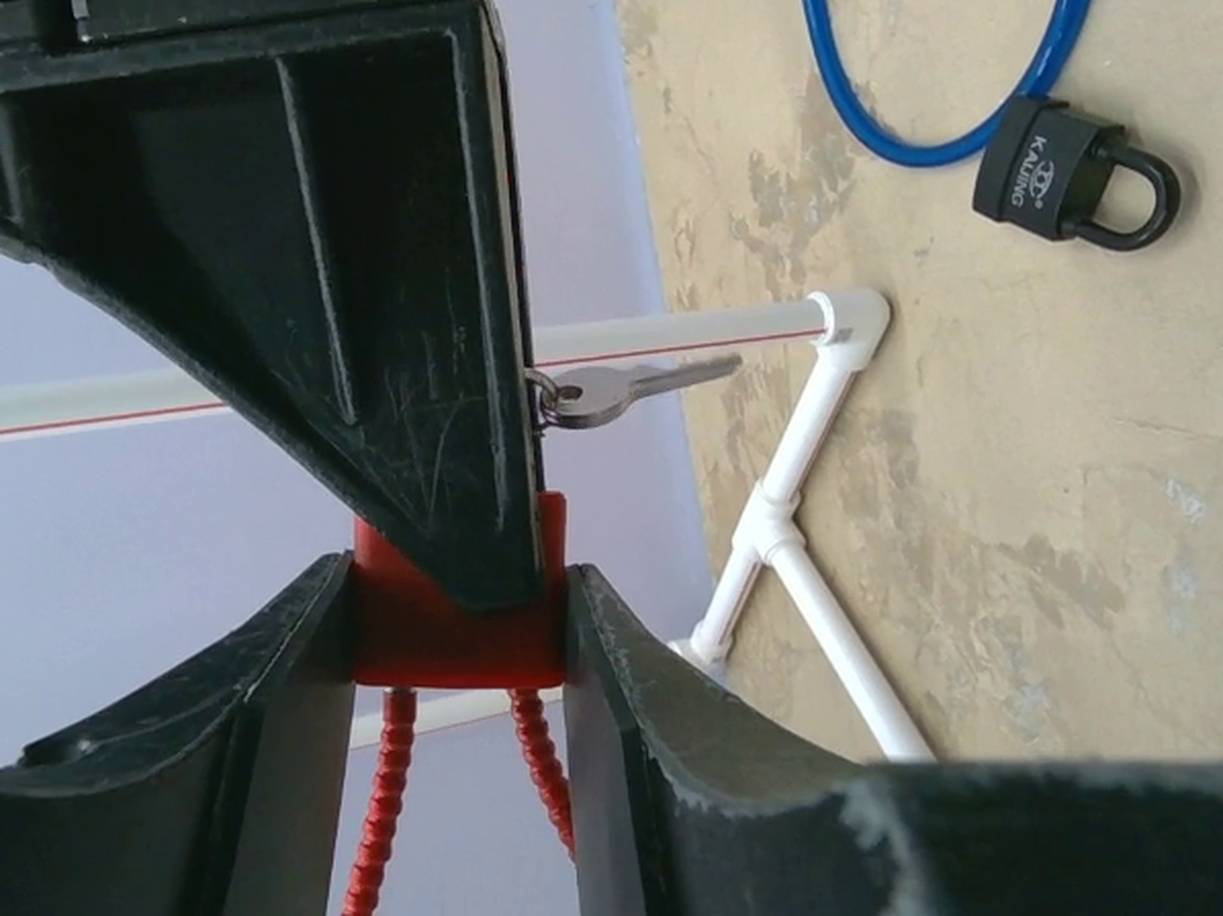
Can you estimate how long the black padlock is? It's about 8.6 cm long.
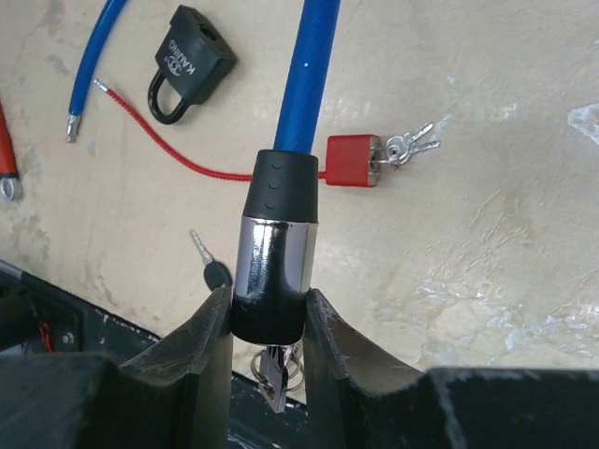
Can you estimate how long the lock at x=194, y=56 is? It's about 8.8 cm long.
